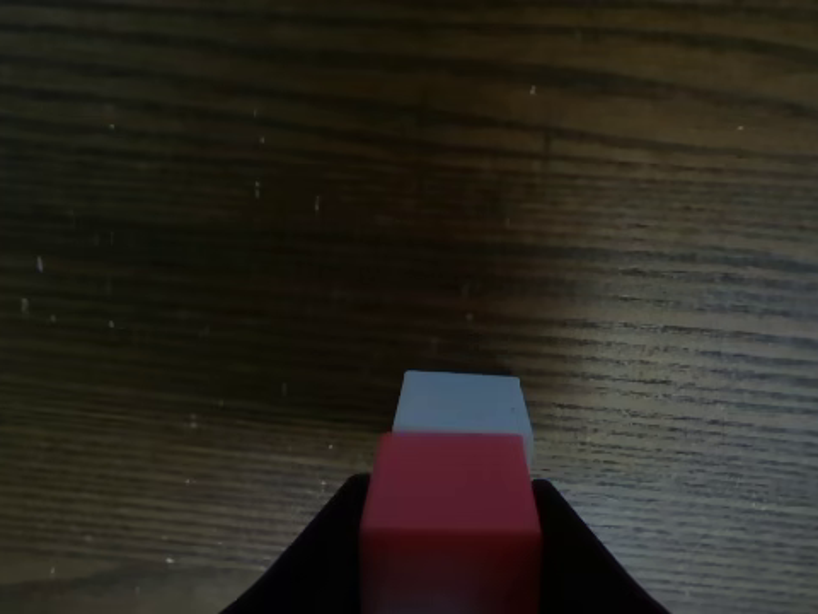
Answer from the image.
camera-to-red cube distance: 3in.
